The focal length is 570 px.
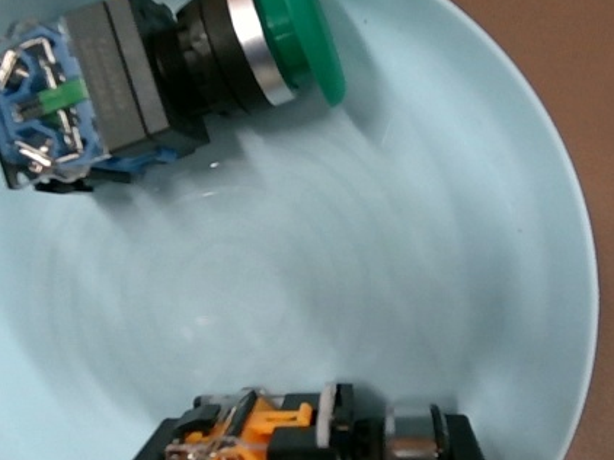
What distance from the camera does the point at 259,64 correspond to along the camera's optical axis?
121 mm

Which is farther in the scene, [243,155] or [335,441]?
[243,155]

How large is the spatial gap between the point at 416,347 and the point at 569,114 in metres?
0.073

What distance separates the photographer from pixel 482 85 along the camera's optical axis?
0.436ft

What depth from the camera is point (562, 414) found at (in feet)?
0.432

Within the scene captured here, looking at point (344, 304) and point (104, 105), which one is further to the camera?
point (344, 304)

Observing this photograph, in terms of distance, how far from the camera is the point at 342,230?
148mm

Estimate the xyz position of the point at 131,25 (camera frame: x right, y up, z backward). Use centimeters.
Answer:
(-3.7, 4.4, -12.3)

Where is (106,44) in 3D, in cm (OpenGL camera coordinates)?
(-4.2, 4.0, -12.3)

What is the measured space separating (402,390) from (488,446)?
2.6cm

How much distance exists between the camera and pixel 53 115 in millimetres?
128

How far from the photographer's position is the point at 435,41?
0.134 m

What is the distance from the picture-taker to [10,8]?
0.141 m

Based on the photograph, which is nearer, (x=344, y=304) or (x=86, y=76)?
(x=86, y=76)

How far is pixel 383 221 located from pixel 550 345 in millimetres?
52

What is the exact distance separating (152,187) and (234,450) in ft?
0.232

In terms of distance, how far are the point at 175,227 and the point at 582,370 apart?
0.109 m

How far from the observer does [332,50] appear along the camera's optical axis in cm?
12.4

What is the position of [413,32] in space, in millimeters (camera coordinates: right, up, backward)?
(26, 48, -135)

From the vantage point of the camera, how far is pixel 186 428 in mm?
140
